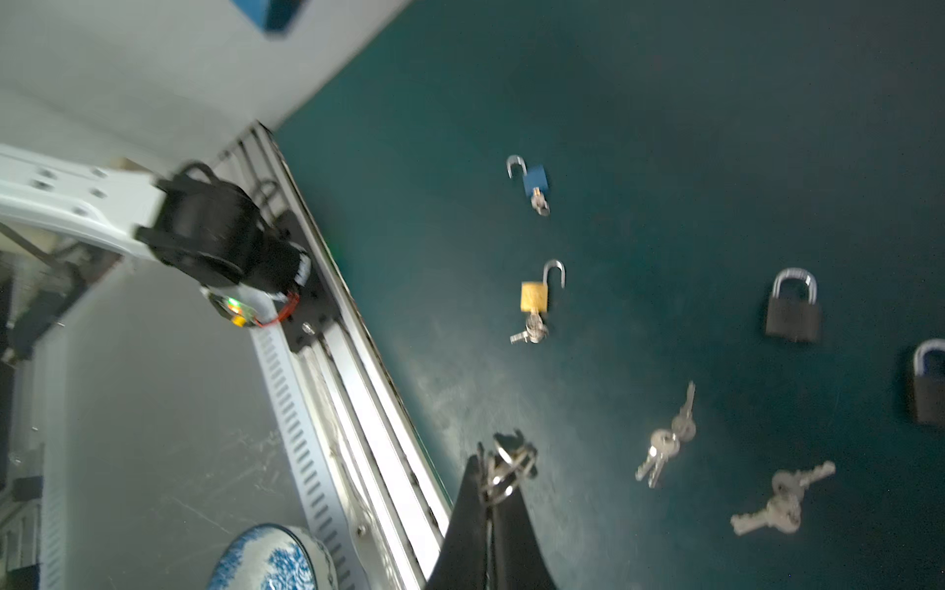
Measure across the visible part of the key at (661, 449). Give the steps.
Physical size ≈ 3.4 cm
Edges: (649, 474), (670, 431)
Size in the image = √((670 - 649)² + (474 - 431)²) = 48 px
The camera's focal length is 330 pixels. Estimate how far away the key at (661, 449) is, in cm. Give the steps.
Distance from the camera = focal length × physical size / size in the image = 330 × 3.4 / 48 = 23.4 cm
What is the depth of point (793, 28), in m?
0.33
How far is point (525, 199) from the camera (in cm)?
36.0
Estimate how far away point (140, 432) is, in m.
0.43
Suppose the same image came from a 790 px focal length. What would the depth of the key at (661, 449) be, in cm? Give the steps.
Distance from the camera = focal length × physical size / size in the image = 790 × 3.4 / 48 = 56.0 cm
